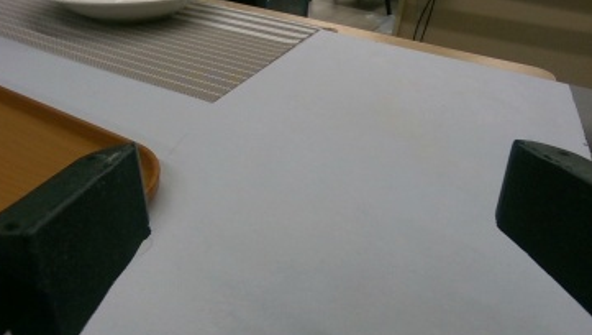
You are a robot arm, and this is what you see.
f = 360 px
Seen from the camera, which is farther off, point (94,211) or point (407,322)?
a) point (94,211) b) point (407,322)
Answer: b)
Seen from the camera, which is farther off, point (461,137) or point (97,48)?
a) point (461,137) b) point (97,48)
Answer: b)
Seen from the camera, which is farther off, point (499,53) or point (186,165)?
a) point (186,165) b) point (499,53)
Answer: b)
